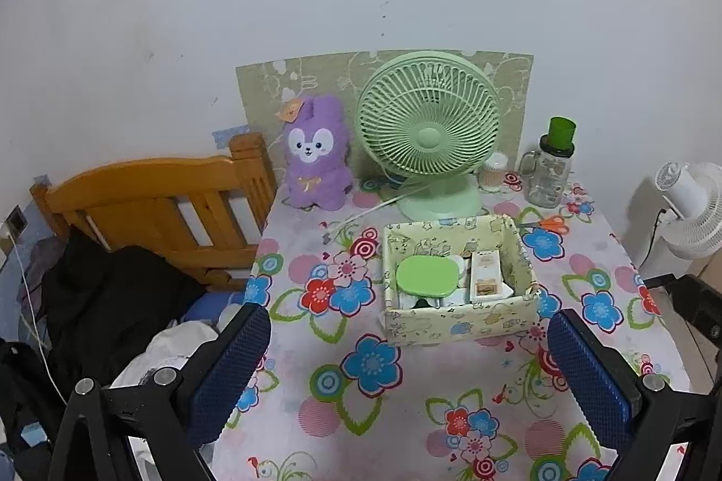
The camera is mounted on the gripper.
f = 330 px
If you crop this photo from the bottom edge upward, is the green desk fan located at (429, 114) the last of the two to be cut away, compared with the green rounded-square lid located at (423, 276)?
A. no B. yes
B. yes
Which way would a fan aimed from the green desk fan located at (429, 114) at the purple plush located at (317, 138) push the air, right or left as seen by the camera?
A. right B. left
B. left
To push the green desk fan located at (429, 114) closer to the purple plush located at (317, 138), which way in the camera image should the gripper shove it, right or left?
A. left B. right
A. left
